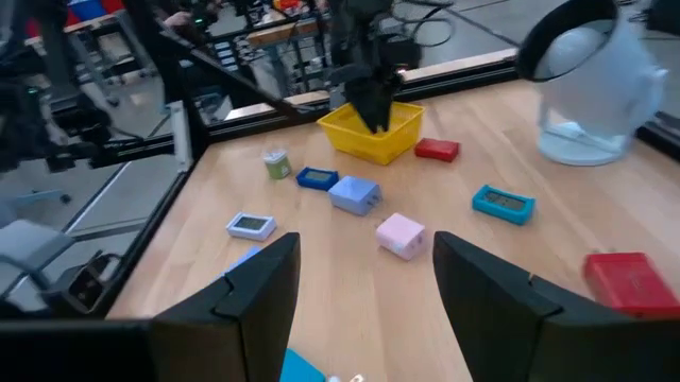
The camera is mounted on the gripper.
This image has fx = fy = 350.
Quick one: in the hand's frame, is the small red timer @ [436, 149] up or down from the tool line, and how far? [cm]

7.2 cm down

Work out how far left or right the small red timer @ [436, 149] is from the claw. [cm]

13.8 cm right

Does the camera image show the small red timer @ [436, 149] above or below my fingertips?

Above

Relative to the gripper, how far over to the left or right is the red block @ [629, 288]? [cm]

22.7 cm right

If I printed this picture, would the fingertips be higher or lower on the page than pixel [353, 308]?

Higher

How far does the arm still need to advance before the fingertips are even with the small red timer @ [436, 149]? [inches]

Approx. 16.5 in

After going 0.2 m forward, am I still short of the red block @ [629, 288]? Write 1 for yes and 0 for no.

0

